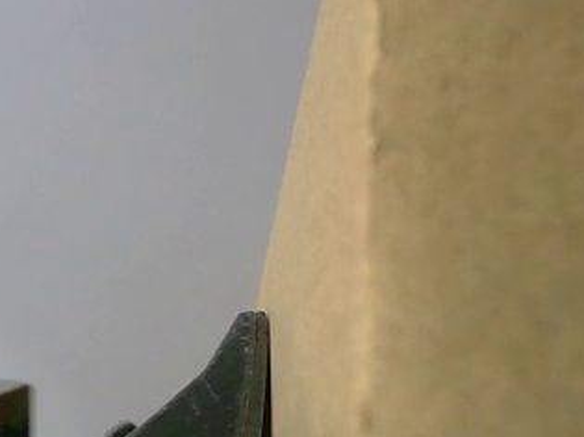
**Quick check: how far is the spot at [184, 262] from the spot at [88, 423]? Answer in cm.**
Estimated: 18.8 cm.

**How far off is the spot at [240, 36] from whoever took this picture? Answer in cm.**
Maybe 79.3 cm.

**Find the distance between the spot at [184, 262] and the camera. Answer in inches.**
Roughly 29.7 in from the viewpoint.

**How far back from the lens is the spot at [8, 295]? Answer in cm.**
I'd say 72.1 cm.

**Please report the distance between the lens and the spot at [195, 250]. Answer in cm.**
Maybe 75.7 cm.

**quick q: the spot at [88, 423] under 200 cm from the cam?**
yes

